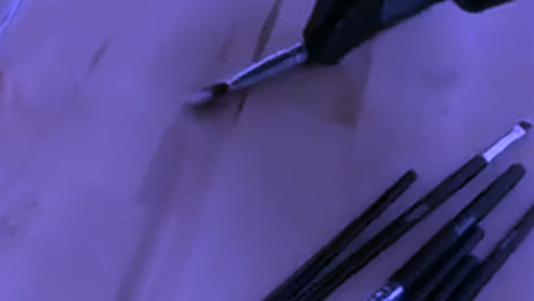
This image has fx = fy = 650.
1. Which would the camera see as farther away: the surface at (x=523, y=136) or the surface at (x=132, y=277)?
The surface at (x=523, y=136) is further.
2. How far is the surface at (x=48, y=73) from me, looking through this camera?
The surface at (x=48, y=73) sits about 23.0 cm away.
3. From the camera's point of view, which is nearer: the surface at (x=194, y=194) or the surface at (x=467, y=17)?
The surface at (x=194, y=194) is the nearer one.
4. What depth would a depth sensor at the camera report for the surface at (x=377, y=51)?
Roughly 28.1 cm.
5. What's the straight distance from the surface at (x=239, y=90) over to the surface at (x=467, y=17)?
approx 12.3 cm
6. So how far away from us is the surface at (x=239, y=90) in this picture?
The surface at (x=239, y=90) sits about 24.9 cm away.
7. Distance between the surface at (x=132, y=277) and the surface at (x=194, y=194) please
Looks like 3.7 cm.
